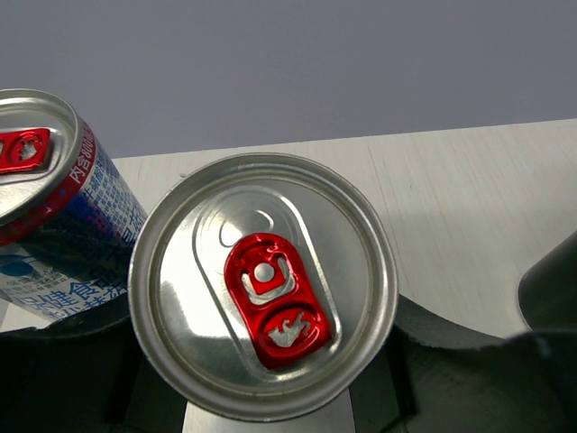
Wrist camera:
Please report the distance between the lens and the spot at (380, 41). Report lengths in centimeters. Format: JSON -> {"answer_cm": 23.2}
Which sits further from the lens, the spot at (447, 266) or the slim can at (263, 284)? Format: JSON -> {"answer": "spot at (447, 266)"}
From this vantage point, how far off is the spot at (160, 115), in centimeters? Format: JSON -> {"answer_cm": 26.6}
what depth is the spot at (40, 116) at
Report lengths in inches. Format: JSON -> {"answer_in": 3.8}
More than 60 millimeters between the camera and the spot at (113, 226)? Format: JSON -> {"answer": true}
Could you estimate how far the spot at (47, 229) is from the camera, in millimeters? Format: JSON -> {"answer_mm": 87}
